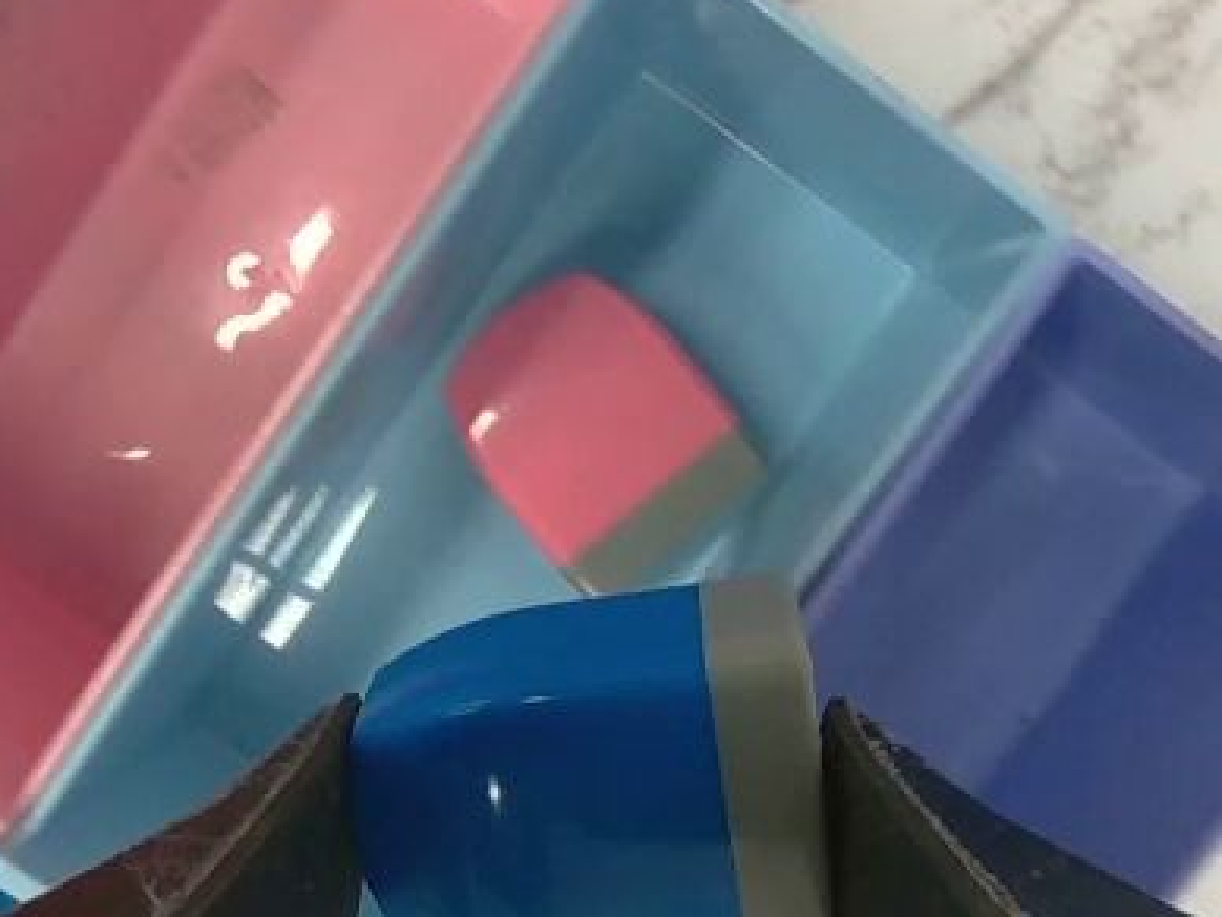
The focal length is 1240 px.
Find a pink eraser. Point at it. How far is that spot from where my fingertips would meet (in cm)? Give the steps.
Where the fingertips would meet: pixel (595, 742), depth ~ 14.9 cm
Pink eraser: pixel (599, 433), depth ~ 22.2 cm
Ahead = object depth - fingertip depth = 22.2 - 14.9 = 7.3 cm
Right of the fingertips ~ 0.0 cm
Down from the fingertips ~ -4.5 cm
Distance = sqrt(ahead**2 + right**2 + down**2) = sqrt(7.3**2 + 0.0**2 + (-4.5)**2) = 8.6 cm
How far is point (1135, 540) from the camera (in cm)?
24.7
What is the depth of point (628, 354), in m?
0.22
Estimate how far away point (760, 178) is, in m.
0.23
